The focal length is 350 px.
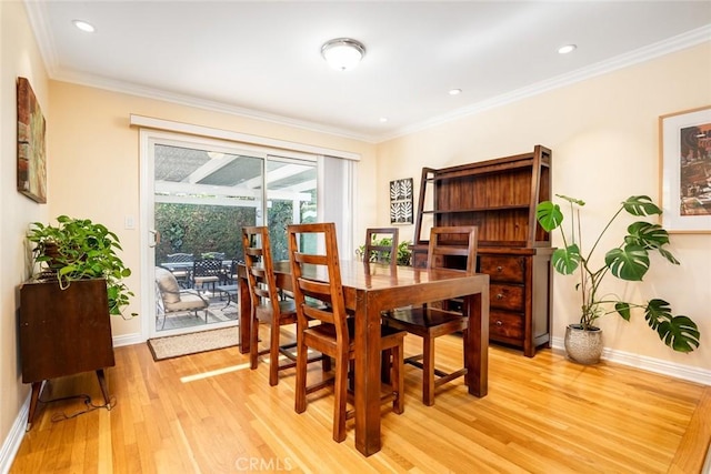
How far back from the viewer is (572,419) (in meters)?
1.91

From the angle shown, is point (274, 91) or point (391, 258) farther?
point (274, 91)

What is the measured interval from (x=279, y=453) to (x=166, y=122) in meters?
3.10

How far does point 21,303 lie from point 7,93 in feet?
3.36

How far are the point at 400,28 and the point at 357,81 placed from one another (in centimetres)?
88

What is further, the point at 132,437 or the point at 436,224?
the point at 436,224

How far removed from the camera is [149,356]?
9.48ft

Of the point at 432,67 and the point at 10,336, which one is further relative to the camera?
the point at 432,67

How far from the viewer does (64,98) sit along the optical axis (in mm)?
2967

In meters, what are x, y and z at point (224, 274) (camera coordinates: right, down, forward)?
(-1.42, 0.41, 3.82)

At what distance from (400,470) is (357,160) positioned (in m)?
3.92

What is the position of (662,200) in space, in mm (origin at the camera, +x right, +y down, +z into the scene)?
(2186, -261, 2506)

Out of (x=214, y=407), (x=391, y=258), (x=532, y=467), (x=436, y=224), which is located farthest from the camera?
(x=436, y=224)

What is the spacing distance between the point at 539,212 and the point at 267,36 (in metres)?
2.40

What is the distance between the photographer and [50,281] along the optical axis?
1901 mm

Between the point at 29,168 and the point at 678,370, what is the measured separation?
170 inches

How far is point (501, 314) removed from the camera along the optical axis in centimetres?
304

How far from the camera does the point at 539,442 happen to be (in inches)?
66.6

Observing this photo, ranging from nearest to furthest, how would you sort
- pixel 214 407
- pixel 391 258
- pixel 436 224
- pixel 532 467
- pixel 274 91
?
pixel 532 467, pixel 214 407, pixel 391 258, pixel 274 91, pixel 436 224

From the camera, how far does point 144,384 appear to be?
2.35 meters

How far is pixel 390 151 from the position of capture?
4855 millimetres

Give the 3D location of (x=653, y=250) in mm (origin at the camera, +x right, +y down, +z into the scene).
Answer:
(2171, 97, 2562)

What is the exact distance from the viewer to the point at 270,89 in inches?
132
